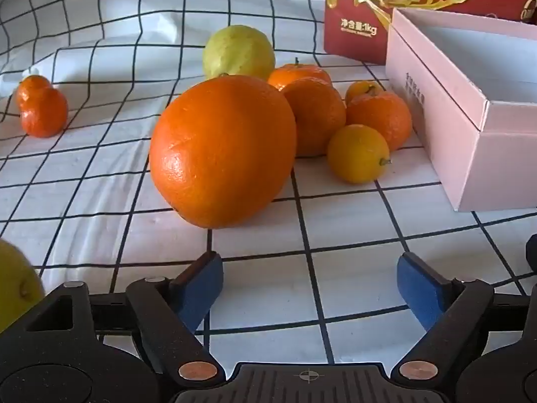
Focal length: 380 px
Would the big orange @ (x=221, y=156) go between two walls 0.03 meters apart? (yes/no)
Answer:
no
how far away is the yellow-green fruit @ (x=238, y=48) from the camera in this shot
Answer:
0.268 meters
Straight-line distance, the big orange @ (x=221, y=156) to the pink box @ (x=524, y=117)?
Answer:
0.140 meters
